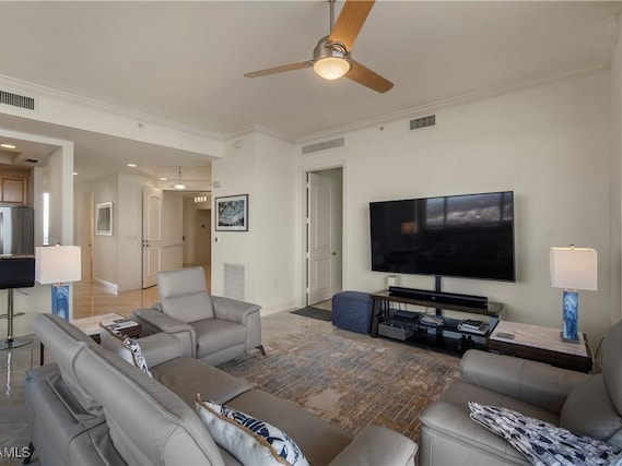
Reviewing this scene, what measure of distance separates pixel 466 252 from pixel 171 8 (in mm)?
3562

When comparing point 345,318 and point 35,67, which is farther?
point 345,318

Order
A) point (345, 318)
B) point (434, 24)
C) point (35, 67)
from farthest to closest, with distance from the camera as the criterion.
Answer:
1. point (345, 318)
2. point (35, 67)
3. point (434, 24)

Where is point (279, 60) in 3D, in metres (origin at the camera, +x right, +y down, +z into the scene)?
(-0.30, -1.62, 2.95)

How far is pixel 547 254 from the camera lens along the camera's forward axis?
11.1 ft

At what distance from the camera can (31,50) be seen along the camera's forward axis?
2.69 m

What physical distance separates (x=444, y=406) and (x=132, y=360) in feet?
5.03

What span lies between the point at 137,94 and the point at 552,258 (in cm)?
443

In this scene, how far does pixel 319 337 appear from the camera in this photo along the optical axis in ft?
12.9

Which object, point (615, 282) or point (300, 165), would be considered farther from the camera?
point (300, 165)

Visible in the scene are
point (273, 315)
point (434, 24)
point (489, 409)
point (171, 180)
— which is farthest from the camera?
point (171, 180)

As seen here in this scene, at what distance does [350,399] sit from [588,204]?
3.02 meters

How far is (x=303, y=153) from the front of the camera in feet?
17.9

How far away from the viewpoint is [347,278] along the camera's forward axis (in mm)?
4907

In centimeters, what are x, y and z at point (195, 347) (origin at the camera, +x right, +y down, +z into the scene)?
(-98, 97, 264)

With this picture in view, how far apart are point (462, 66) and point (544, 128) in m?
1.16

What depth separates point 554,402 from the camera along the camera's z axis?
1655 mm

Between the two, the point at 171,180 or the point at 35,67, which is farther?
the point at 171,180

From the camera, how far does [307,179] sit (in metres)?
5.55

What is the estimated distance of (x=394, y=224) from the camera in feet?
13.6

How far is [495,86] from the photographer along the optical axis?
355cm

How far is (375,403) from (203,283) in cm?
212

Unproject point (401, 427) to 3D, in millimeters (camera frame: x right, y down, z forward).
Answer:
(618, 1331, 2167)
